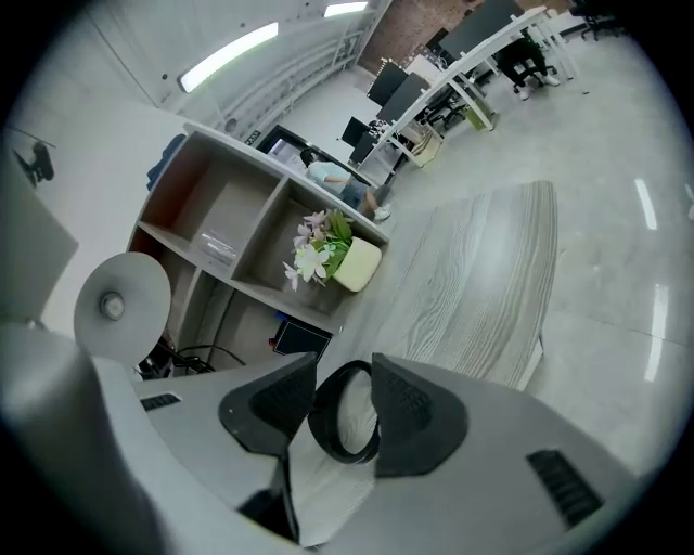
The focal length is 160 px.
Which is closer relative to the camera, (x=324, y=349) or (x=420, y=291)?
(x=420, y=291)

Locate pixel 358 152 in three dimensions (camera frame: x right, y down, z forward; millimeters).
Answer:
(172, -2174, 2396)

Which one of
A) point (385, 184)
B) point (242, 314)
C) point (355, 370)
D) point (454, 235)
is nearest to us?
point (454, 235)

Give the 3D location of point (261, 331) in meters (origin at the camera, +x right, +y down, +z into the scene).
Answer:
(-0.263, 0.159, 0.454)

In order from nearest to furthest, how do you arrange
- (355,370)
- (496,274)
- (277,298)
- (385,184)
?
(496,274) < (355,370) < (277,298) < (385,184)

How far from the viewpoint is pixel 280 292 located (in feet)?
1.479

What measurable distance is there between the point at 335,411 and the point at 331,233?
0.356 metres

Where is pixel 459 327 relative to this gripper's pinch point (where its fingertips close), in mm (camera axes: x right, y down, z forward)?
(125, -1, 45)

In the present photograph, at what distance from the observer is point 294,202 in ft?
1.434

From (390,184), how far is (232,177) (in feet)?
11.071

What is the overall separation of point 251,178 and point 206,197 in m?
0.145

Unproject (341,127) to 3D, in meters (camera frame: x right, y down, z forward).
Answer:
(-0.155, -3.215, 2.734)

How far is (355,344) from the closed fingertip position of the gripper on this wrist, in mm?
208

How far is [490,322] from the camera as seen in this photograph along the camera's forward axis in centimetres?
12.5

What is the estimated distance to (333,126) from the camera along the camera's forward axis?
269.6cm

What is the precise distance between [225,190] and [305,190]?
0.878 ft

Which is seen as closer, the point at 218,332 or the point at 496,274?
the point at 496,274

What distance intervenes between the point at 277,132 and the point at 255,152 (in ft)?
12.314

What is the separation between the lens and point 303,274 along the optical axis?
317 mm

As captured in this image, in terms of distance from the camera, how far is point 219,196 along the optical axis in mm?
370

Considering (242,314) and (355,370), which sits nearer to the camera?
(355,370)

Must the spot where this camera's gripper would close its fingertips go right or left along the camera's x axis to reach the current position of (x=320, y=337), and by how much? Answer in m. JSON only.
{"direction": "left", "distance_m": 0.063}

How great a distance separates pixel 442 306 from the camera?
0.599 ft

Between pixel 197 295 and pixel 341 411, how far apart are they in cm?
38.8

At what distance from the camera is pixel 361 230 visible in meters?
0.390

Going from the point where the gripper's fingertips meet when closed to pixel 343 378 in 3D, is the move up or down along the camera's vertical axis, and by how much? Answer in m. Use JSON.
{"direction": "down", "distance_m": 0.121}

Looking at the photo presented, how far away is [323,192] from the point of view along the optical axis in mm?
332
